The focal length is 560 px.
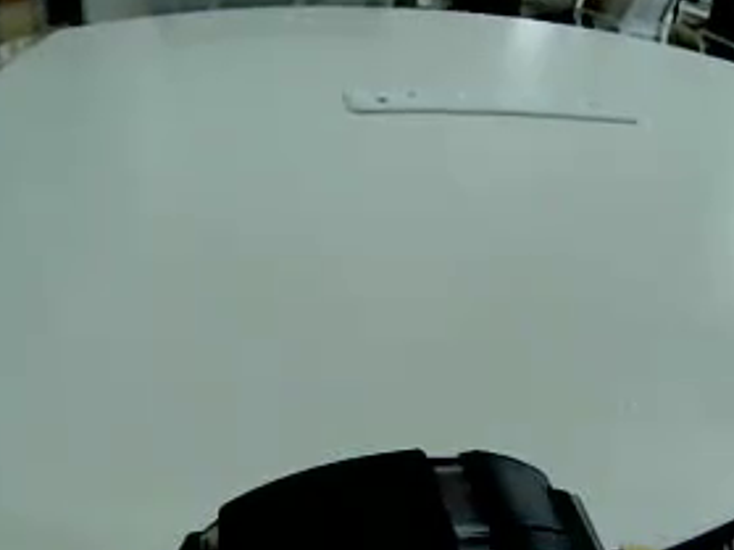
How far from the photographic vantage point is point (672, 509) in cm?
15.4

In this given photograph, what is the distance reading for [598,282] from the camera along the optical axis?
0.827 ft

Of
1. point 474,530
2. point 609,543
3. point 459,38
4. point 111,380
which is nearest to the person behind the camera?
point 474,530

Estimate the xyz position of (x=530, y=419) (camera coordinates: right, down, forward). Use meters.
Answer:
(0.057, 0.052, 0.188)

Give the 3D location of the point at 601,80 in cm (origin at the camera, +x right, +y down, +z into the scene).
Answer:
(24.9, -21.3, 54.0)

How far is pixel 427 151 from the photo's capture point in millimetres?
359

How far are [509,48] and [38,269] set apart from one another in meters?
0.561

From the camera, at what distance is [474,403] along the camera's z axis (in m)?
0.194

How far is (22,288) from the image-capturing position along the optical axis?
241 mm

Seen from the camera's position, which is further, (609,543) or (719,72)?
(719,72)

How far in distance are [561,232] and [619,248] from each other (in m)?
0.033

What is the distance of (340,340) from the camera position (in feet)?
0.721

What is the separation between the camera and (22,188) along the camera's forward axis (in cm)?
32.1

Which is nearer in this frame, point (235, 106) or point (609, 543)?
point (609, 543)

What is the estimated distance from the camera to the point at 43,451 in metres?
0.170

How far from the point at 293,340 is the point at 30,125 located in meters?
0.363

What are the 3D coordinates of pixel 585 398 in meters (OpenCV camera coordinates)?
(0.081, 0.047, 0.195)

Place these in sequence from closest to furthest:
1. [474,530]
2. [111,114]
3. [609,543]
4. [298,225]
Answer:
[474,530]
[609,543]
[298,225]
[111,114]

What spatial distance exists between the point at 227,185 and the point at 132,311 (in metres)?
0.112

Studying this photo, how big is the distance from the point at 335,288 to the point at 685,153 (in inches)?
12.77

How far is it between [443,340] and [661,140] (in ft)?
1.048

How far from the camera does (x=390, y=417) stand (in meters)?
0.190

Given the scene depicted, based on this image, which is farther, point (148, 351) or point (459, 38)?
point (459, 38)
